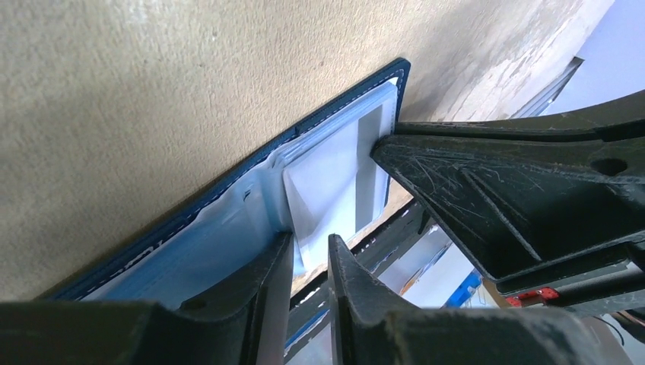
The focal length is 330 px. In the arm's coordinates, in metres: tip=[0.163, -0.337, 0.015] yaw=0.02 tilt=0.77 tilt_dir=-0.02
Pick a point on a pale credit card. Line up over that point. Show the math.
Pale credit card: at (323, 201)
Going straight down, the gripper lands at: (303, 233)
Offset right in the picture ≈ 0.012 m
Offset up in the picture ≈ 0.012 m
Picture right, in the arm's axes = (cos(yaw), sin(yaw)) = (cos(0.02), sin(0.02)) = (1.000, 0.020)
Picture up, in the arm's axes = (-sin(yaw), cos(yaw)) = (-0.020, 1.000)
Move = offset right · picture right + offset up · picture up = 0.012 · (1.000, 0.020) + 0.012 · (-0.020, 1.000) = (0.012, 0.012) m
Target = tip + move = (0.163, -0.337) + (0.012, 0.012) = (0.175, -0.325) m
Length of the move = √(0.012² + 0.012²) = 0.017 m
Lined up already (within 0.02 m)? 0.017 < 0.02, so yes
